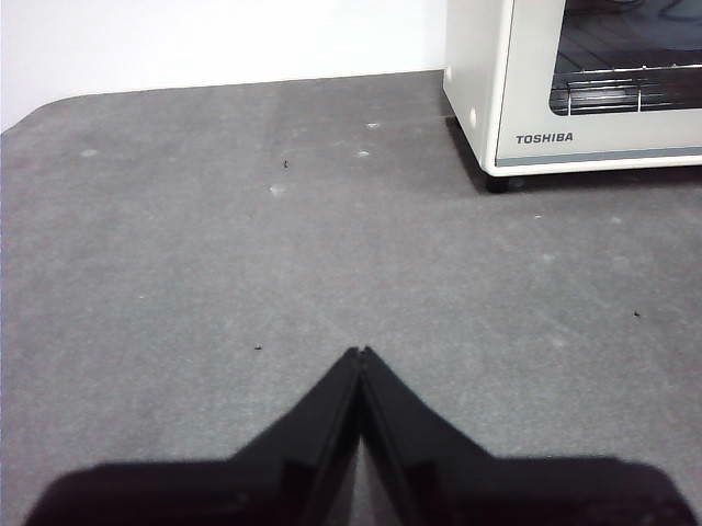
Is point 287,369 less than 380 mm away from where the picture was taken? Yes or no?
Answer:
Yes.
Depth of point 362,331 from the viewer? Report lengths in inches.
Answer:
About 11.3 in.
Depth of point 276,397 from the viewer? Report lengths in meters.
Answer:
About 0.253 m.
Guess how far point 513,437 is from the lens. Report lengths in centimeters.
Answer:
About 22.9 cm.
